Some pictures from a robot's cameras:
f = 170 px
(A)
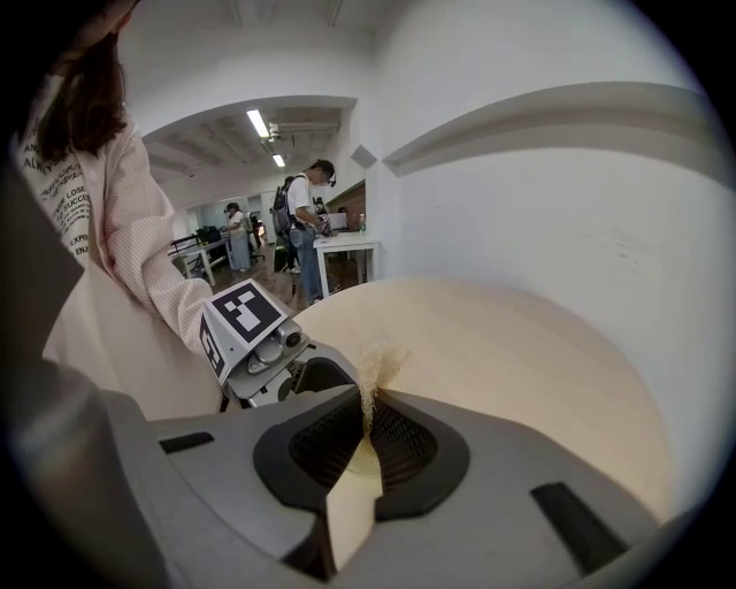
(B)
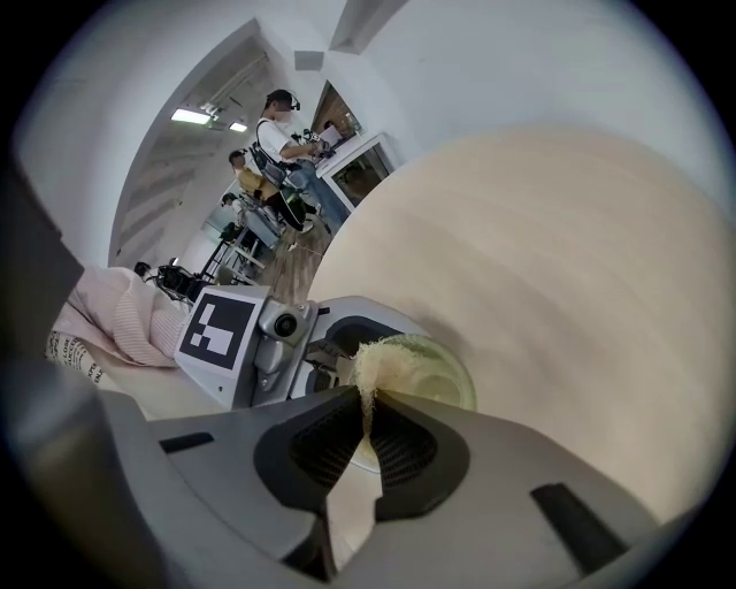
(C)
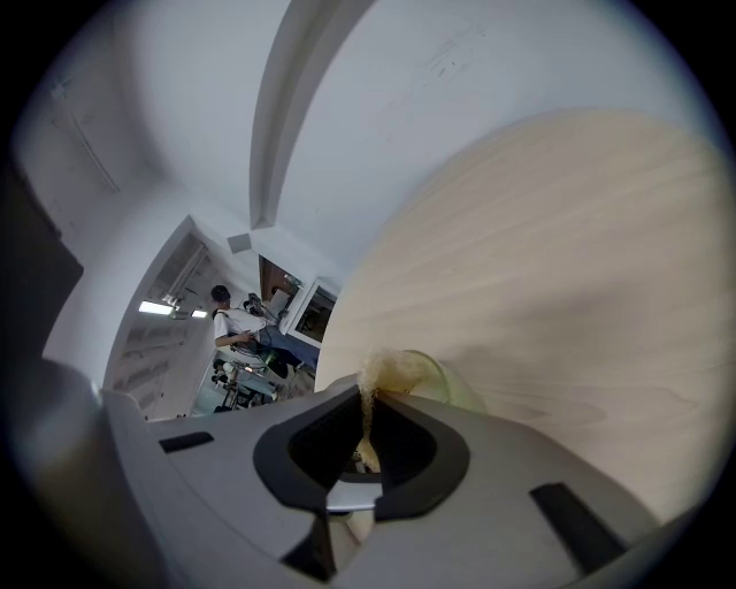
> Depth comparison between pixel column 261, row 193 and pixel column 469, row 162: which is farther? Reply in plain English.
That would be pixel column 261, row 193.
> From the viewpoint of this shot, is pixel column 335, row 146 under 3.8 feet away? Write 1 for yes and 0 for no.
1
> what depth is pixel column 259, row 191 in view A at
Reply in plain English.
Somewhere near 14.0 feet.
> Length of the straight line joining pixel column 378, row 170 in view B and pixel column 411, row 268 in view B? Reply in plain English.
Straight line: 6.5 feet.
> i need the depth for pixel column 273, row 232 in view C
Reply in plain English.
Somewhere near 4.5 feet.
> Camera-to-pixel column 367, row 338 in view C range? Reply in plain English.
Its depth is about 1.2 feet.
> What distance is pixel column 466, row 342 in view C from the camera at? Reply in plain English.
0.6 feet, roughly.
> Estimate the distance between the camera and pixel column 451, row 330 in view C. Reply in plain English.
I'd estimate 0.7 feet.
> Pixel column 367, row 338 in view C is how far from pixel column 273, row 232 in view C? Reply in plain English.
Best guess: 4.9 feet.
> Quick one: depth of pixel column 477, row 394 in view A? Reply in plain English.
0.8 feet.
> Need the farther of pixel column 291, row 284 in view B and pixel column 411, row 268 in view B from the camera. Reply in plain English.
It would be pixel column 291, row 284 in view B.
